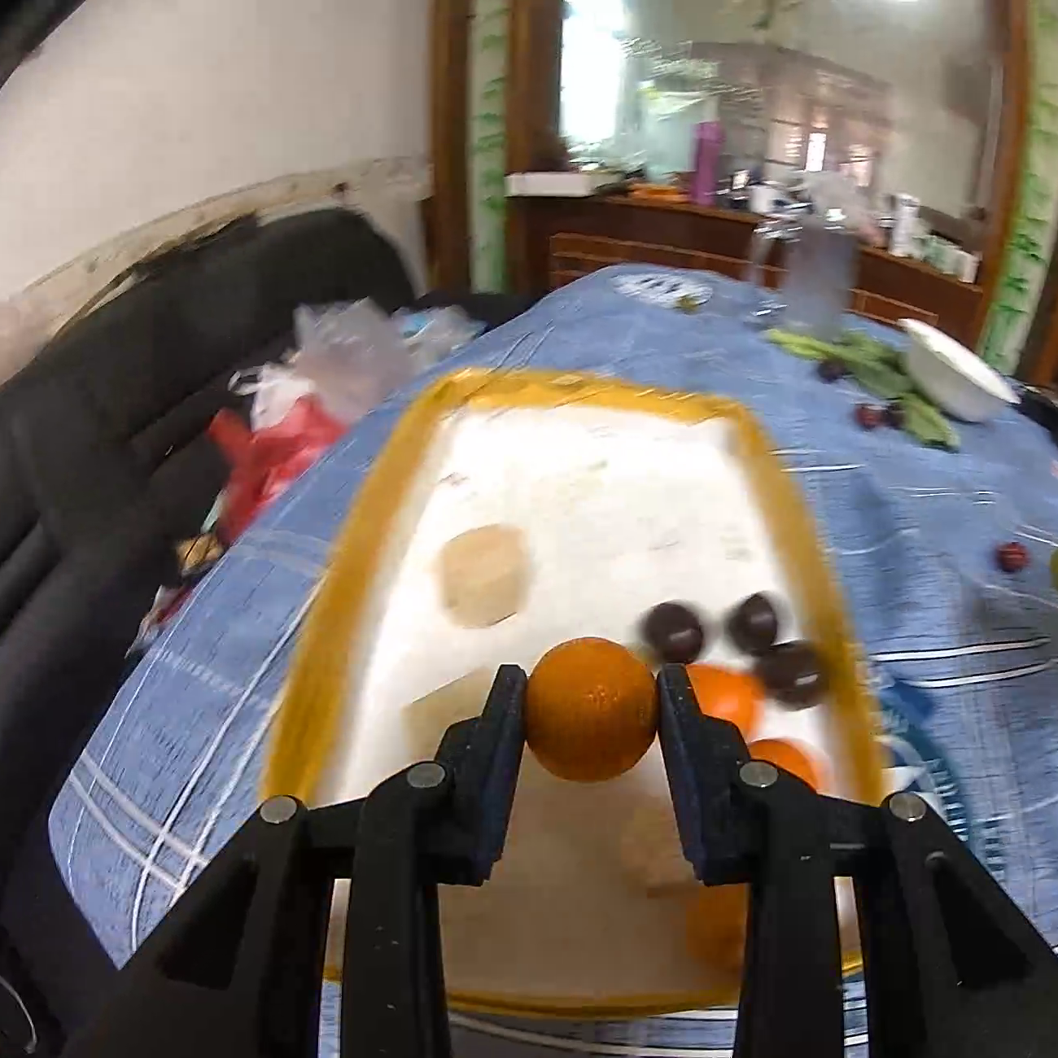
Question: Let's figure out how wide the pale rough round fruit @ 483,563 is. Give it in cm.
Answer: 3.7

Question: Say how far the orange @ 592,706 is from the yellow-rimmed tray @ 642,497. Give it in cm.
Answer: 18.5

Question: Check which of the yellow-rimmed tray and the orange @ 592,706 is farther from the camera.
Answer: yellow-rimmed tray

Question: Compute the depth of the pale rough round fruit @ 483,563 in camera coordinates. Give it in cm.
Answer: 19.5

